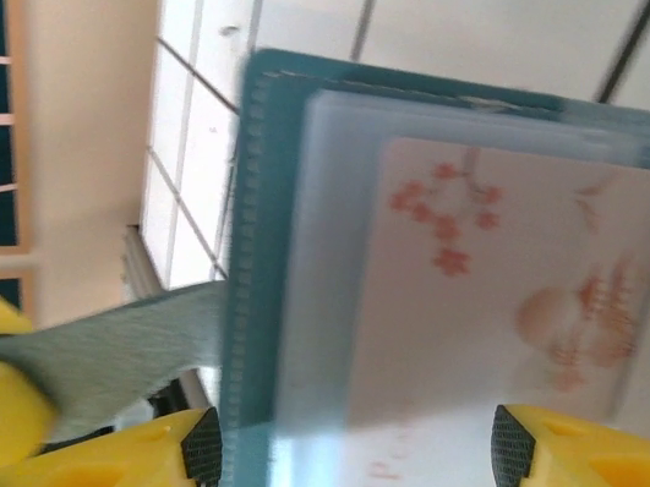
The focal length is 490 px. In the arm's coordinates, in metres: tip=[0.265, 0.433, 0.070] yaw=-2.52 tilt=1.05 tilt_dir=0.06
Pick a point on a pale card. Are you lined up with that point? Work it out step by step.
Pale card: pixel (504, 323)
Spot straight below the gripper: (356, 432)
Error right in the image ≈ 0.017 m
Error up in the image ≈ 0.021 m
Image right, in the arm's axes = (cos(yaw), sin(yaw)) = (cos(-2.52), sin(-2.52)) = (-0.813, -0.582)
Image up, in the arm's axes = (-sin(yaw), cos(yaw)) = (0.582, -0.813)
Move = error right × image right + error up × image up = 0.017 × (-0.813, -0.582) + 0.021 × (0.582, -0.813) = (-0.002, -0.027) m
Target = tip + move = (0.265, 0.433) + (-0.002, -0.027) = (0.263, 0.406) m
Distance to move = √((-0.002)² + (-0.027)²) = 0.027 m
Lined up (within 0.02 m)? 0.027 ≥ 0.02, so no
